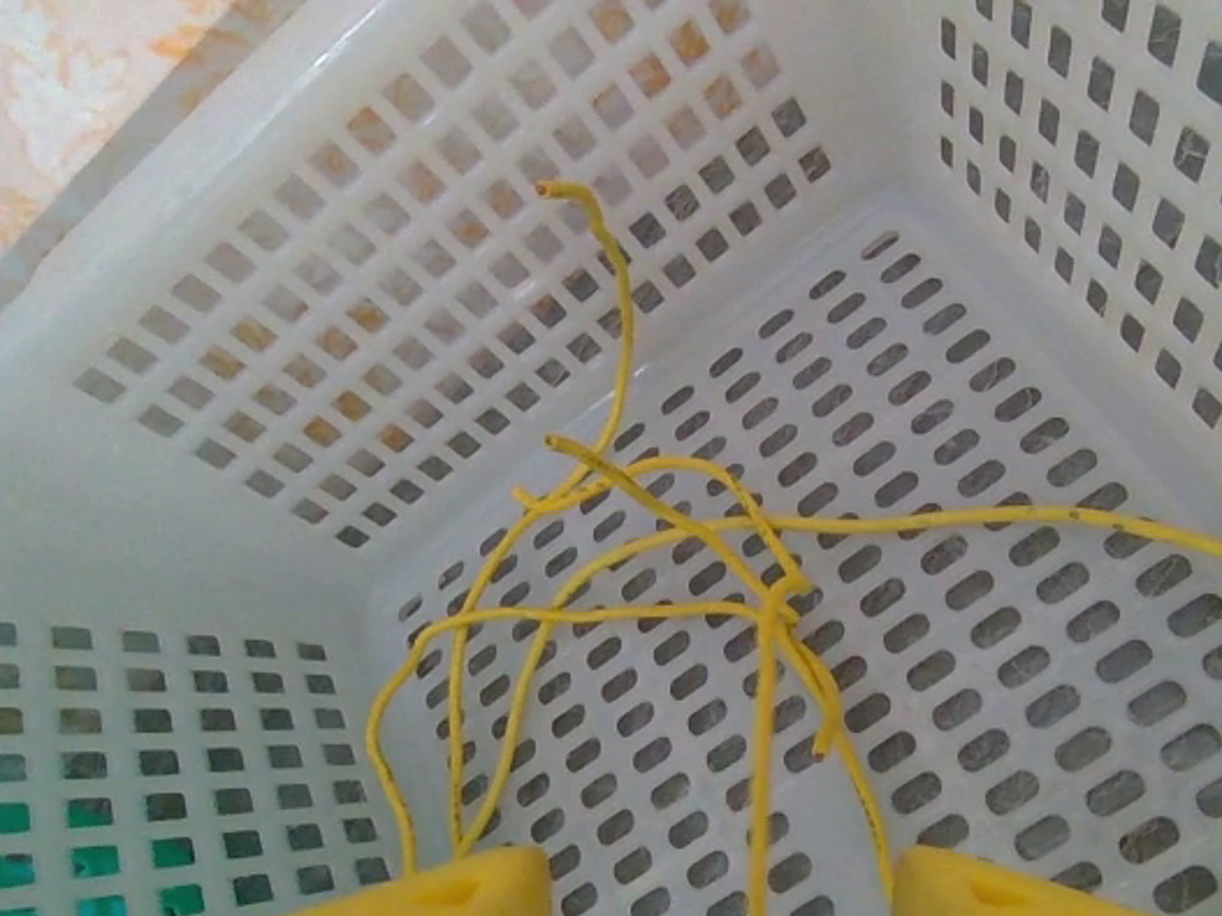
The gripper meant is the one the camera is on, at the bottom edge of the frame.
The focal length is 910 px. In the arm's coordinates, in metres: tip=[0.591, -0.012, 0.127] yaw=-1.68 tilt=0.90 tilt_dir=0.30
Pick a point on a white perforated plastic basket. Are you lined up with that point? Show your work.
White perforated plastic basket: at (972, 253)
Where the gripper would land if lowered vertically: (946, 882)
Gap right in the picture ≈ 0.019 m
Gap up in the picture ≈ 0.135 m
Picture right, in the arm's axes = (cos(yaw), sin(yaw)) = (cos(-1.68), sin(-1.68)) = (-0.109, -0.994)
Picture up, in the arm's axes = (-sin(yaw), cos(yaw)) = (0.994, -0.109)
Move = gap right × picture right + gap up × picture up = 0.019 × (-0.109, -0.994) + 0.135 × (0.994, -0.109) = (0.132, -0.034) m
New position = tip + move = (0.591, -0.012) + (0.132, -0.034) = (0.723, -0.046) m
Length of the move = √(0.132² + (-0.034)²) = 0.136 m
Lined up (within 0.02 m)? 0.136 ≥ 0.02, so no
